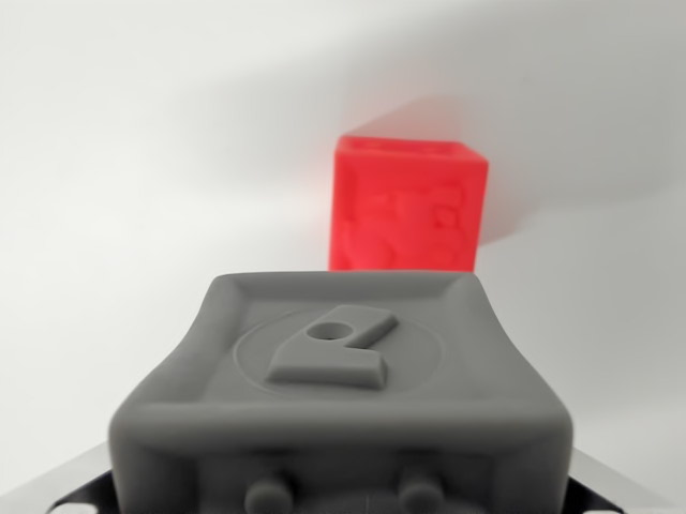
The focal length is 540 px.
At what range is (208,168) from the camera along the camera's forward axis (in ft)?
0.79

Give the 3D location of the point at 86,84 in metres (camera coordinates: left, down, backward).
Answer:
(0.113, -0.074, -0.233)

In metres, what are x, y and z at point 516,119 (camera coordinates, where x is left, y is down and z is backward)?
(-0.071, -0.060, -0.235)

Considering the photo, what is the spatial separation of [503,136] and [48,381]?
0.25 m

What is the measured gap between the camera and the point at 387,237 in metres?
0.20

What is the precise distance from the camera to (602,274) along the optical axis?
0.25 metres

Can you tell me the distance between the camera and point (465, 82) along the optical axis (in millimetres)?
231

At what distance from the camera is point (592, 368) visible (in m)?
0.27

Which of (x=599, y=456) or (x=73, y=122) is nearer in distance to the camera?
(x=73, y=122)

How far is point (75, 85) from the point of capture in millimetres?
233

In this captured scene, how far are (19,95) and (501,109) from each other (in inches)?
8.13

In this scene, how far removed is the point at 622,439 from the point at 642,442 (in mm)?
11

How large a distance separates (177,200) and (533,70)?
0.540 ft

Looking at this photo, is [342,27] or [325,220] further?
[325,220]

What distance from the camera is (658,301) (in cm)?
25.8

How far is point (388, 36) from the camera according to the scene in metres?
0.23

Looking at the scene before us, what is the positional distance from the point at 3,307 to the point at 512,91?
0.26 m

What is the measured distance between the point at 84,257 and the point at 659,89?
26.5 cm

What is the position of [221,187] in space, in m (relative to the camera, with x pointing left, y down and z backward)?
(0.058, -0.032, -0.244)

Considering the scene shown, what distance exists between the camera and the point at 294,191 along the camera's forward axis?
244 millimetres

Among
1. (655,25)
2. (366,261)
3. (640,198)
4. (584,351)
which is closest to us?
(366,261)

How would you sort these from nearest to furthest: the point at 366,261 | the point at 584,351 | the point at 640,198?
the point at 366,261 → the point at 640,198 → the point at 584,351

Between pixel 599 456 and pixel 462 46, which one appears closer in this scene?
pixel 462 46
